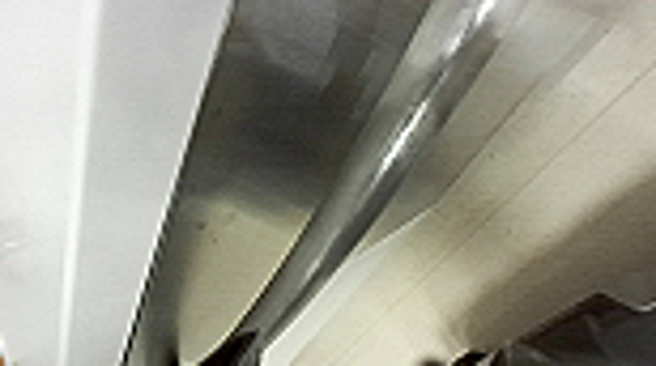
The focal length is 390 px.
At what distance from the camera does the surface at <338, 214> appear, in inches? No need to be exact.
Its depth is about 8 inches.
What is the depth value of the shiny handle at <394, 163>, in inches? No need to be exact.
Roughly 7 inches.
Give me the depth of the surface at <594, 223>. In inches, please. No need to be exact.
Approximately 30 inches.
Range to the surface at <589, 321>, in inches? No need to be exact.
Maybe 22 inches.
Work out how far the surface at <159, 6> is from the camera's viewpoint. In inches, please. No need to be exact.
Estimated at 4 inches.
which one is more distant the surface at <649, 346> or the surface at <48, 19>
The surface at <649, 346> is further away.
